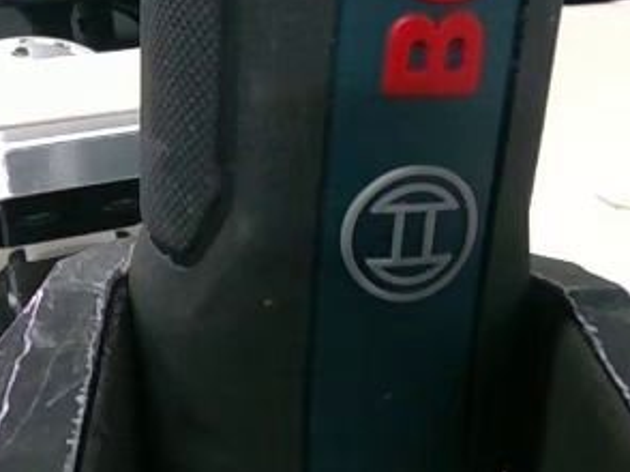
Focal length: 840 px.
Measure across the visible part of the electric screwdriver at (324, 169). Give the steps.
Actual size ≈ 3.2 cm
Opposite edges: (143, 164), (533, 176)
Size in the image = √((533 - 143)² + (176 - 164)²) = 390 px
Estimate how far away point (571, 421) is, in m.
0.069
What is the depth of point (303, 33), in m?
0.061
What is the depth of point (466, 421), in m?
0.073
